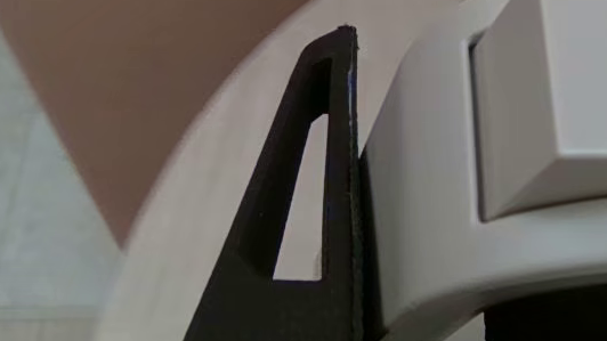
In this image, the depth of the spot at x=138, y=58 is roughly five hundred ninety-seven millimetres.
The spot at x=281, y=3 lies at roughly five hundred thirty-three millimetres from the camera.
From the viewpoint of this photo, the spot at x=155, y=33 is five hundred sixty-nine millimetres away.
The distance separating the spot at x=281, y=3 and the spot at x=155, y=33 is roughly one hundred four millimetres.
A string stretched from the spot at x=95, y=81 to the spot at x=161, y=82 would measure fifty-six millimetres.
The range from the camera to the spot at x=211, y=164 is three hundred thirty-nine millimetres.
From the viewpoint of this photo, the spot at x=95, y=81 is six hundred twenty-eight millimetres away.
